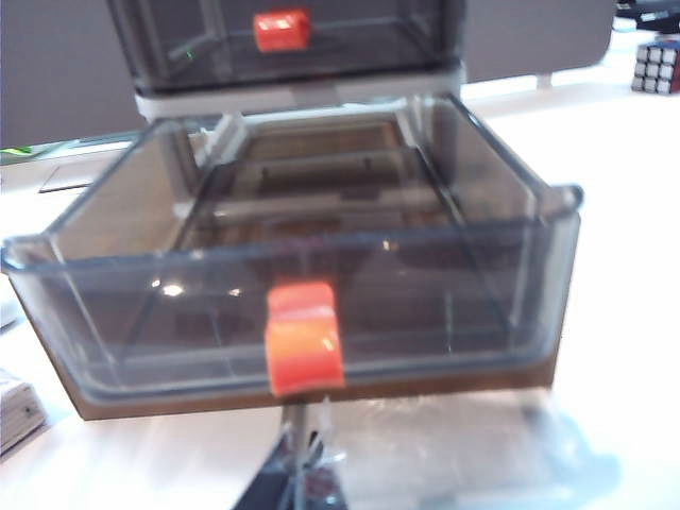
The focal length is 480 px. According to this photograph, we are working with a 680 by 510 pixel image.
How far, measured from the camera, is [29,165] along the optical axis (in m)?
0.64

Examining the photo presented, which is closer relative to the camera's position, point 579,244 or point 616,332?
point 616,332

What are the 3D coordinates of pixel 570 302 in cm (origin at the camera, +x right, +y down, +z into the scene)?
(13.9, 2.9, 30.4)

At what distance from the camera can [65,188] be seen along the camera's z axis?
552 millimetres

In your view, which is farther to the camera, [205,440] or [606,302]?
[606,302]

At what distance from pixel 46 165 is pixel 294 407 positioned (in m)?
0.57

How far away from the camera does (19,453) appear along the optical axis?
9.03 inches

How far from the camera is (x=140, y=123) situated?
0.64 metres

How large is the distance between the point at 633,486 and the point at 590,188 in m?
0.32

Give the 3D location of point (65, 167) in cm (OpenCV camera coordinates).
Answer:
(-36.2, -11.4, 61.9)

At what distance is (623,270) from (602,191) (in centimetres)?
14.1

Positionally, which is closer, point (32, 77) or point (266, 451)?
point (266, 451)

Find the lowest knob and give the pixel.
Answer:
[304, 338]

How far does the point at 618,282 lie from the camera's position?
319 mm

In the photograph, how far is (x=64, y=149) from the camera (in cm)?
66.9

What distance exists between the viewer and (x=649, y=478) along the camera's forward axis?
0.20 m

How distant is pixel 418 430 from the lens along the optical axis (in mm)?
226

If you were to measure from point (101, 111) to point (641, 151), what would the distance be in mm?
648
